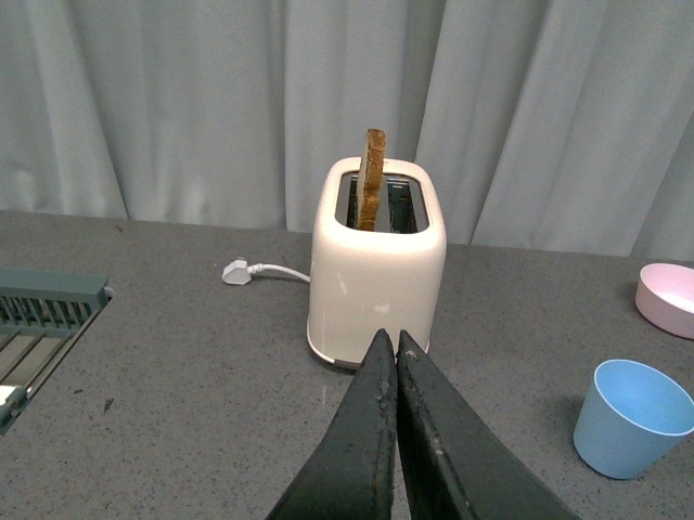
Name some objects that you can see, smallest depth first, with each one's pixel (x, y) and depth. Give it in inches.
bread slice: [370, 176], 15.0 in
blue cup: [631, 414], 15.5 in
white toaster: [362, 283], 15.7 in
green dish rack: [43, 313], 22.9 in
white power plug: [239, 272], 23.2 in
pink bowl: [665, 293], 24.0 in

